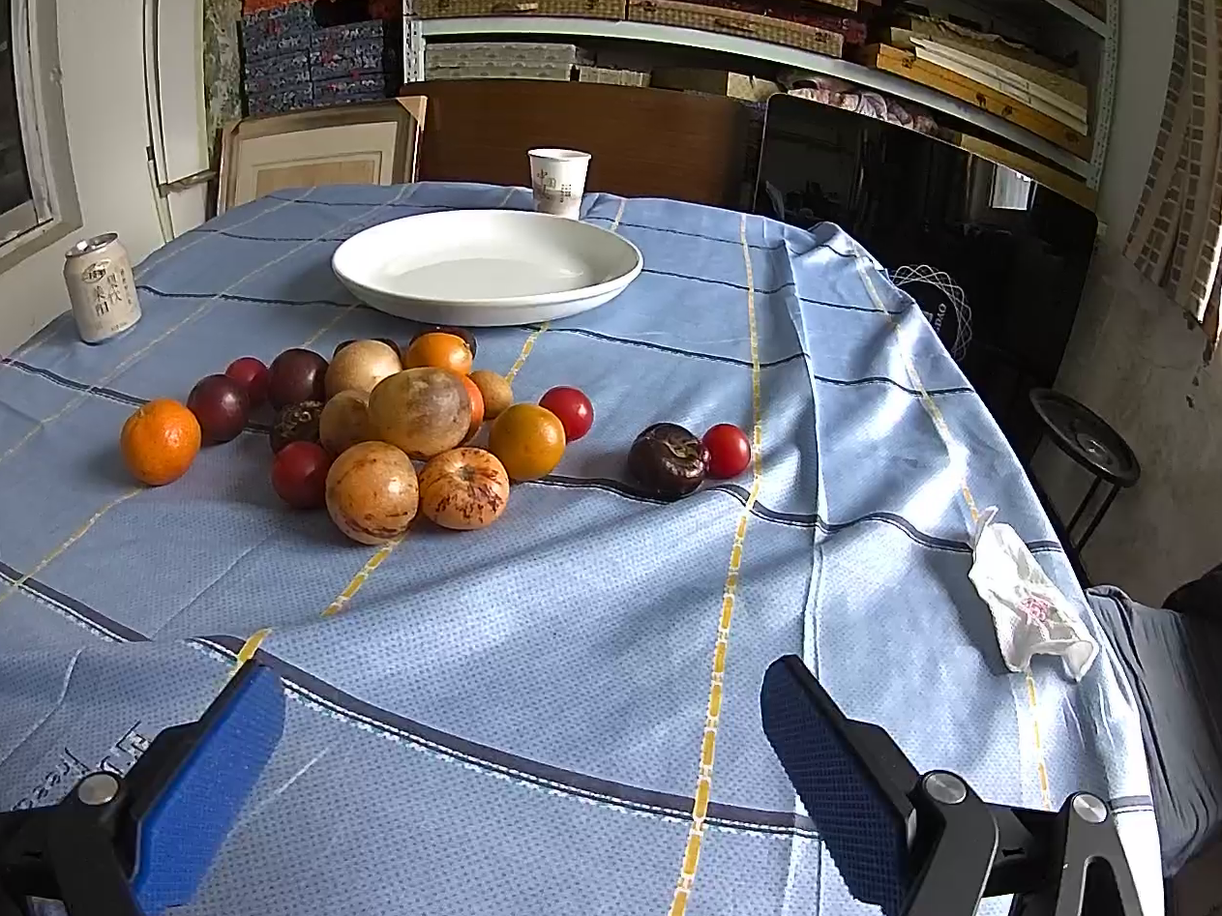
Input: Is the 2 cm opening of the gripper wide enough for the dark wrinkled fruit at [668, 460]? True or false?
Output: False.
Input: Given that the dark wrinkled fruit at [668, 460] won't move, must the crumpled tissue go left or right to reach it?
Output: Left.
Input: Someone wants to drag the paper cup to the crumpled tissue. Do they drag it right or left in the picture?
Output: Right.
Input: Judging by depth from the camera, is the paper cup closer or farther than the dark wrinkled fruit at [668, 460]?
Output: Farther.
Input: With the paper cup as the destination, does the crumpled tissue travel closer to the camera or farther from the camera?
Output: Farther.
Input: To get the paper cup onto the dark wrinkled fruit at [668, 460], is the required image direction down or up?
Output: Down.
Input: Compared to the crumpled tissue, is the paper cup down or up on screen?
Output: Up.
